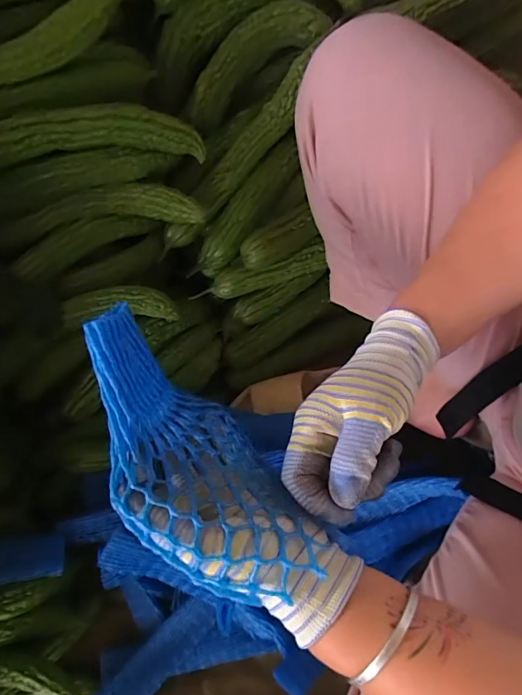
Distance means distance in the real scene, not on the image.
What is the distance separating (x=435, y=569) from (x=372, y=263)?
29.2 cm

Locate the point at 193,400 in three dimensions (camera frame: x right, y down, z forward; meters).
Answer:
(-0.050, 0.043, 0.317)

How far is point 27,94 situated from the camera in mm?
516

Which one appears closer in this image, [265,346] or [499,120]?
[499,120]

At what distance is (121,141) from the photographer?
1.715ft

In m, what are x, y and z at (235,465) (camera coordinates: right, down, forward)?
(-0.018, 0.082, 0.280)

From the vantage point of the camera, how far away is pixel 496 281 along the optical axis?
30.7 centimetres

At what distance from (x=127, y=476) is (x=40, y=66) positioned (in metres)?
0.474

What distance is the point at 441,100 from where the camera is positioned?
380 mm

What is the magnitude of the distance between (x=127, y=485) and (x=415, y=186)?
32.2 cm

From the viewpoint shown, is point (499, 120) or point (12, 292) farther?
point (12, 292)

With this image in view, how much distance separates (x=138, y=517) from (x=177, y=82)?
1.766 ft

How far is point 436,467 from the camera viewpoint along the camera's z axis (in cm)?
56.5

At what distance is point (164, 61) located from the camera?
0.580m

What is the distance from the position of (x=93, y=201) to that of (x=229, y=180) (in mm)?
167

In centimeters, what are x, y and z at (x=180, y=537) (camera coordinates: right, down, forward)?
(-4.4, 10.6, 22.3)

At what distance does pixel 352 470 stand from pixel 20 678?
467 mm

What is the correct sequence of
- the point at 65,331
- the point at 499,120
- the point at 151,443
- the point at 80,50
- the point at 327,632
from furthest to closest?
the point at 65,331, the point at 80,50, the point at 499,120, the point at 151,443, the point at 327,632

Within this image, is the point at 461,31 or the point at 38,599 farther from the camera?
the point at 461,31

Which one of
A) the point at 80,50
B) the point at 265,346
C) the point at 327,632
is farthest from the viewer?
the point at 265,346

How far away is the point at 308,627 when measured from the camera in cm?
21.6

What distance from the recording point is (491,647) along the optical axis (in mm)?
219

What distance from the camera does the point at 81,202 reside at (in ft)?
1.819
